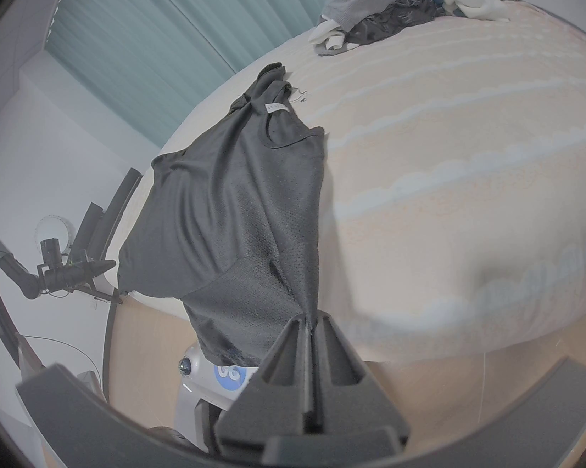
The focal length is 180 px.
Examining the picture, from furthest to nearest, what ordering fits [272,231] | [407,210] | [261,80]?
[261,80]
[272,231]
[407,210]

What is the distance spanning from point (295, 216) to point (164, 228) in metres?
0.254

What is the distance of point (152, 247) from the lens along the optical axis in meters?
0.270

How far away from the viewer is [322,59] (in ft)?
0.929

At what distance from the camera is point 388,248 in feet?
0.320

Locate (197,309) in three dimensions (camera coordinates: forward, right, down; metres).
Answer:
(0.156, -0.089, 0.071)

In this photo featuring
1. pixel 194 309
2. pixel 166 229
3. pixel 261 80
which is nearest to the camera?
pixel 194 309

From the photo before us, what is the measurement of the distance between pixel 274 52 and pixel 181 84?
128.6 centimetres

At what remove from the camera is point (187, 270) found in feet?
0.608

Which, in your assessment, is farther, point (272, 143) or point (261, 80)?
point (261, 80)

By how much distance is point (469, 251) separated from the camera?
7.1 cm

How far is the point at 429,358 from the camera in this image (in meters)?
0.072

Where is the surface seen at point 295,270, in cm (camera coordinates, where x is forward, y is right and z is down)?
(11.1, 0.2, 2.2)

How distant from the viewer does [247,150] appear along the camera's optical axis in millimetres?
219

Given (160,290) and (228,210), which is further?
(160,290)

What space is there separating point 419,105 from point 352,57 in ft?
0.719

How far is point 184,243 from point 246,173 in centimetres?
11.1

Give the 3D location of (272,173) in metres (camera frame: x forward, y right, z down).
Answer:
(0.163, -0.019, -0.055)

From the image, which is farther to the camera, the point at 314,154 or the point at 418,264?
the point at 314,154

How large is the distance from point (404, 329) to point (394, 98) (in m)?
0.199

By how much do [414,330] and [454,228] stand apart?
0.059m

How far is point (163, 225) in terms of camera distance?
27.8 cm

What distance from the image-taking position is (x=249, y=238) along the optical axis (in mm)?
143
